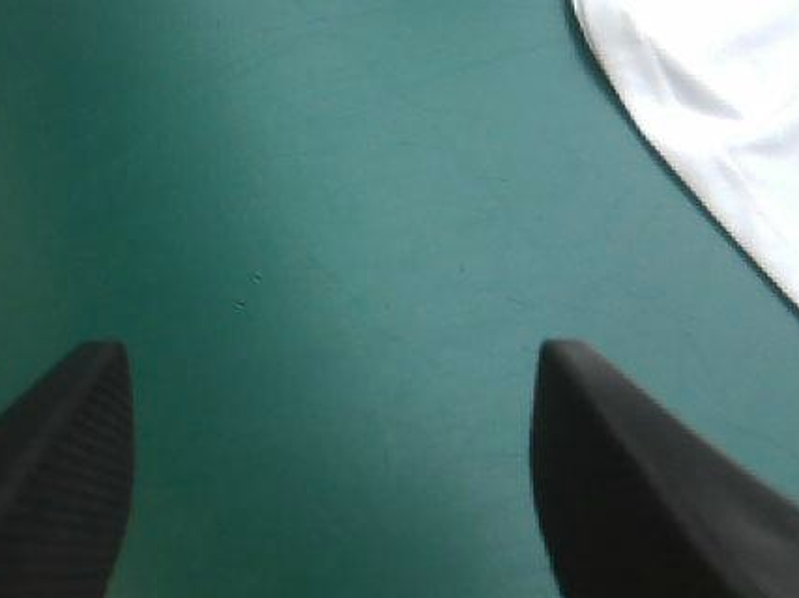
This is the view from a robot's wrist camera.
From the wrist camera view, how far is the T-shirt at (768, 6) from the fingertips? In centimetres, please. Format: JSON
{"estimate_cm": 37.5}

